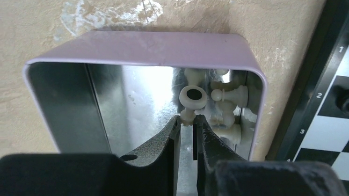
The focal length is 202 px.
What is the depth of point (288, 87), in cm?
14.6
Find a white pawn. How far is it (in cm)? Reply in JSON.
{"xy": [192, 98], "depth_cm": 13.1}
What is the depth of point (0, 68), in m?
0.149
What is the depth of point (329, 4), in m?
0.113
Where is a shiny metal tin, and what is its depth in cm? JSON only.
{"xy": [140, 49], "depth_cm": 10.0}
